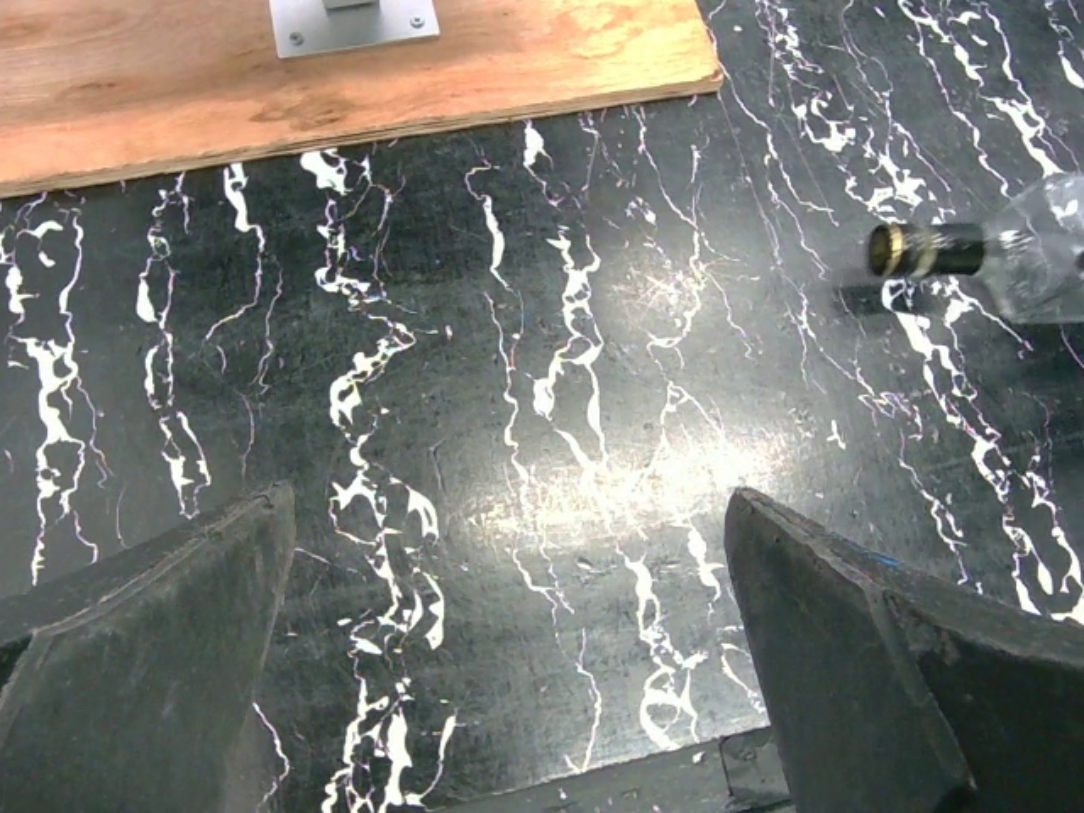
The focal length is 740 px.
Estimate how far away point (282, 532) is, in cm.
14.3
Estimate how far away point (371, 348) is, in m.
0.40
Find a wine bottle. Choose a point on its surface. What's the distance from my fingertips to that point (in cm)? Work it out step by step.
Where the fingertips would meet: pixel (506, 501), depth ≈ 14.9 cm
Wine bottle: pixel (1018, 249), depth ≈ 38.5 cm
Forward = object depth - fingertip depth = 38.5 - 14.9 = 23.6 cm
Right of the fingertips ≈ 26.8 cm
Down from the fingertips ≈ -10.5 cm
Straight-line distance = √(forward² + right² + down²) = √(23.6² + 26.8² + (-10.5)²) = 37.2 cm
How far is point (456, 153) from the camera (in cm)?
44.1
